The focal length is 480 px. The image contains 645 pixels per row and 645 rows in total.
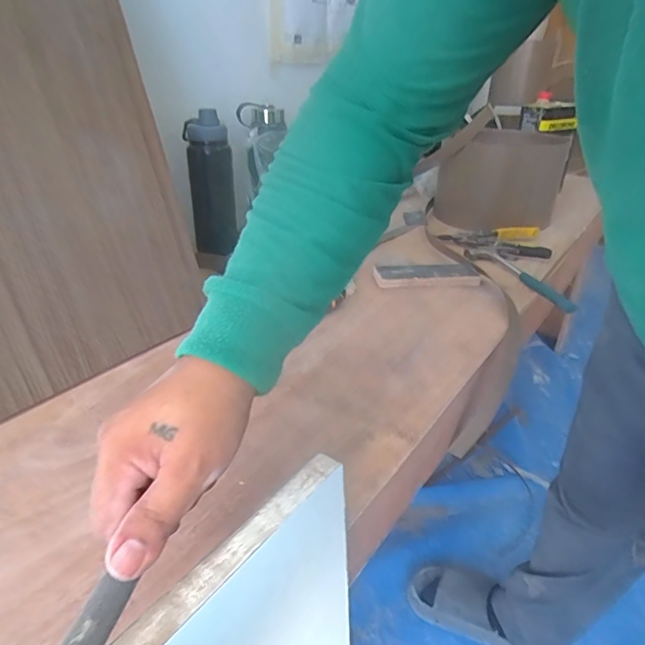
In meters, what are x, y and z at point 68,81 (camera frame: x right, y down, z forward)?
(-0.288, -0.272, 0.538)

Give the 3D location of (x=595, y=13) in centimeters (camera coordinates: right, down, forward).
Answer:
(12.6, -14.3, 21.9)

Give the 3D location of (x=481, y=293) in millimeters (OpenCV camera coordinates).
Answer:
(263, -48, 786)

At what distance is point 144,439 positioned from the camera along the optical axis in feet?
0.83

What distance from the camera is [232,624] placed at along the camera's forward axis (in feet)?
0.82

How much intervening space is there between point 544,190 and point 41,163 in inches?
40.58

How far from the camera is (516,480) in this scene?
48.72 inches

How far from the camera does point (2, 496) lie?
16.12 inches

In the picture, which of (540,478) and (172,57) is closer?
(172,57)

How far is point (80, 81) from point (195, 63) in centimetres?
35.2

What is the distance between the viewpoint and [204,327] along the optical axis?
0.964ft

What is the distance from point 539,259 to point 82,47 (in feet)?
2.74

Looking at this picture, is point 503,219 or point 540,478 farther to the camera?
point 540,478

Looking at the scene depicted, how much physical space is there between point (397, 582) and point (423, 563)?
0.07 meters

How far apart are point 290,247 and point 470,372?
0.37 meters

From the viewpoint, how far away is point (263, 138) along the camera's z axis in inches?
36.07

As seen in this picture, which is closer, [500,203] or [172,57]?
[172,57]

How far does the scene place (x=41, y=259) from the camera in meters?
0.51

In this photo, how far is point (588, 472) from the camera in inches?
24.31

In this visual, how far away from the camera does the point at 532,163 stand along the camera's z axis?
3.623 feet

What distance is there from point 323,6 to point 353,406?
36.00 inches

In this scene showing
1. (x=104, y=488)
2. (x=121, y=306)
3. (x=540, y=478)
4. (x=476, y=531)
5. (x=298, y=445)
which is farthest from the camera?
(x=540, y=478)

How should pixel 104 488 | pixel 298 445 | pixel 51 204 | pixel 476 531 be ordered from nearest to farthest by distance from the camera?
1. pixel 104 488
2. pixel 298 445
3. pixel 51 204
4. pixel 476 531
